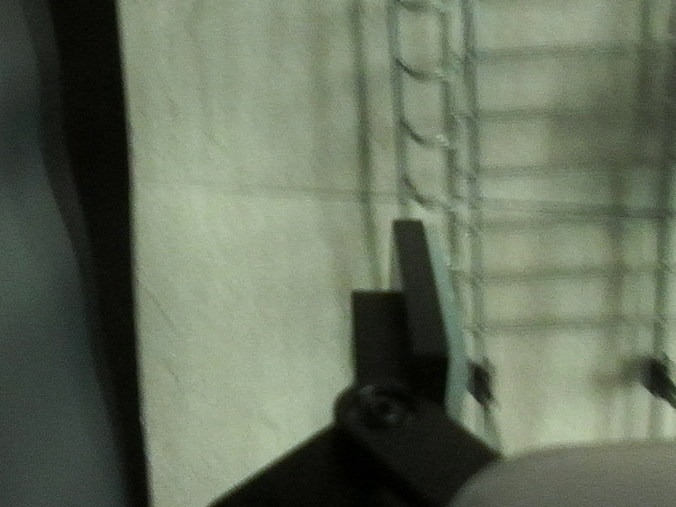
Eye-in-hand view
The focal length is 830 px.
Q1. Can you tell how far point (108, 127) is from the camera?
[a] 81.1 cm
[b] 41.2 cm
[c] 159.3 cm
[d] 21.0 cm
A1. b

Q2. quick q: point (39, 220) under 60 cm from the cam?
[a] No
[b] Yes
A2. b

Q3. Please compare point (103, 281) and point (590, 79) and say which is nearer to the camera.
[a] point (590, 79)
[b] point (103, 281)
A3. a

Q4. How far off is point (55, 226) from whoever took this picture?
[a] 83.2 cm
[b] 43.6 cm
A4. b

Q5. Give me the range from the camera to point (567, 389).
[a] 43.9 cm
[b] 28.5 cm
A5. a

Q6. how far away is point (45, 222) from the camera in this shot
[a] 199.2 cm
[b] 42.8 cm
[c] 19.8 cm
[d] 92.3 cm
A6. b

